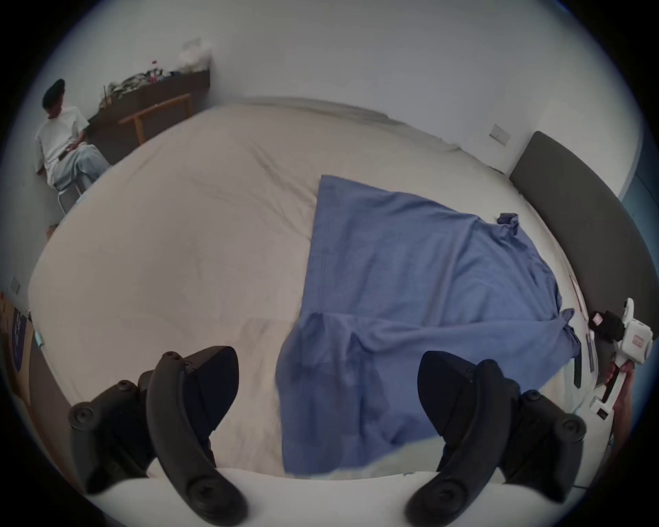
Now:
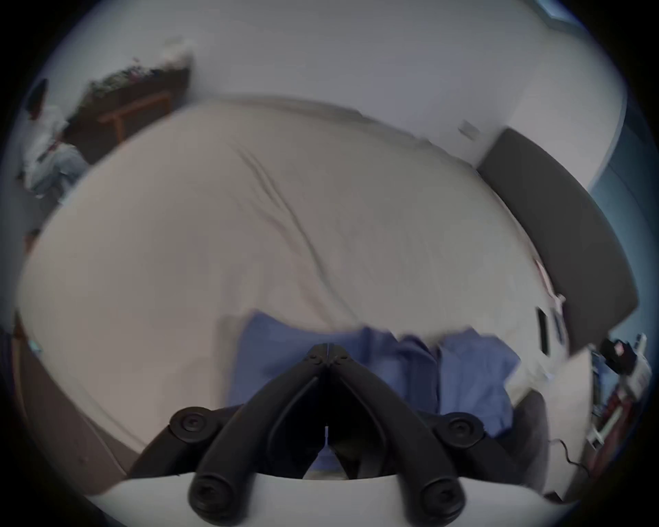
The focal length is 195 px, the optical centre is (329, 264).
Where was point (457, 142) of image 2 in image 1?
[487, 148]
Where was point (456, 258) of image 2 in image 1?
[492, 283]
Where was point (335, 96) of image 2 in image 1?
[360, 98]
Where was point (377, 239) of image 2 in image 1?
[401, 258]
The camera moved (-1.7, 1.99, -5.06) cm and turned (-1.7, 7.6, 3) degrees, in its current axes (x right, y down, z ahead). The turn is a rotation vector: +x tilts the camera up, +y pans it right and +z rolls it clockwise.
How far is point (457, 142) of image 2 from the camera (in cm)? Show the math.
Match in image 1: (487, 148)
Lens distortion: too large to triangulate
Depth by eye ≈ 105.3 cm
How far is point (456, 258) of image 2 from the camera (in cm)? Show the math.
Match in image 1: (492, 283)
Lens distortion: too large to triangulate
Depth by eye ≈ 32.1 cm
